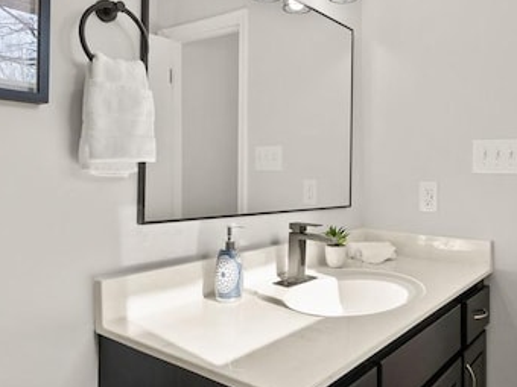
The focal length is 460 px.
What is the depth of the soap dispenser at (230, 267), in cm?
122.1
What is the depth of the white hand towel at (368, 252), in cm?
179.5
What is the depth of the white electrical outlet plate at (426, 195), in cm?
185.1
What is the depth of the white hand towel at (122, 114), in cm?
102.1
